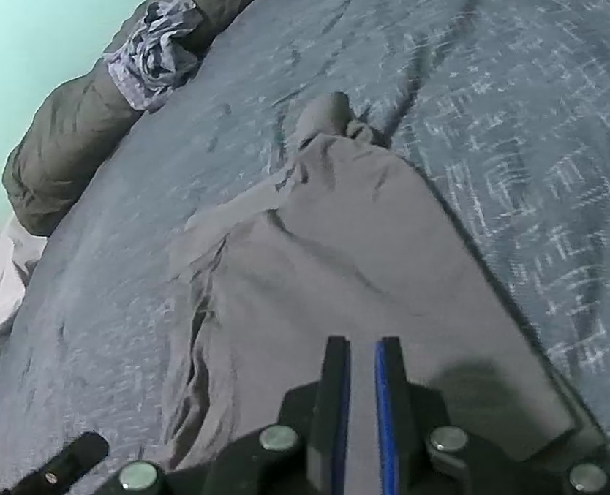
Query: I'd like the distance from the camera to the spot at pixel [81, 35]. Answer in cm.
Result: approx. 108.8 centimetres
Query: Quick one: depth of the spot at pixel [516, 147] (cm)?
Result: approx. 17.6 centimetres
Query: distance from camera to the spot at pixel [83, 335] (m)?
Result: approx. 0.483 metres
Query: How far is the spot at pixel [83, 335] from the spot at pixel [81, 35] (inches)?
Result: approx. 39.8 inches
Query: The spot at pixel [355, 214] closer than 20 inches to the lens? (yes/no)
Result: yes
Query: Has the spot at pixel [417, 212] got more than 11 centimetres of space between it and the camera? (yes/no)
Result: yes
